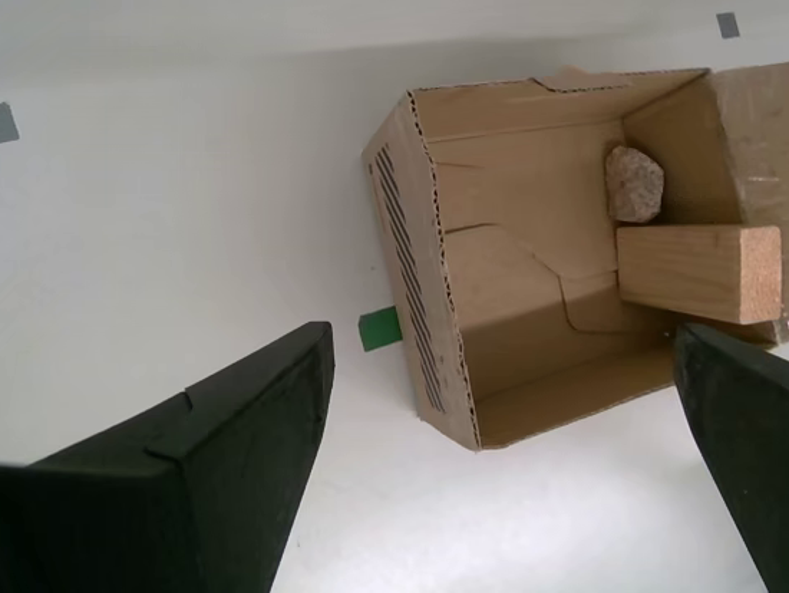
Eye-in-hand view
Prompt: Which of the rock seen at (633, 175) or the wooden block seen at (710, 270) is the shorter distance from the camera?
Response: the wooden block

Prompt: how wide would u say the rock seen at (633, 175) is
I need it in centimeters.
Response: roughly 4.3 cm

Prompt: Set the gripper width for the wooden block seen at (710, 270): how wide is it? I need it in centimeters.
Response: roughly 6.0 cm

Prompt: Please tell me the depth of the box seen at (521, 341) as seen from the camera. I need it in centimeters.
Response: roughly 43.2 cm

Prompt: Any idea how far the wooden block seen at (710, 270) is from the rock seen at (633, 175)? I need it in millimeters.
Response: roughly 110 mm

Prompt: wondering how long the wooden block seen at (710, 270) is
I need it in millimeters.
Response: roughly 123 mm

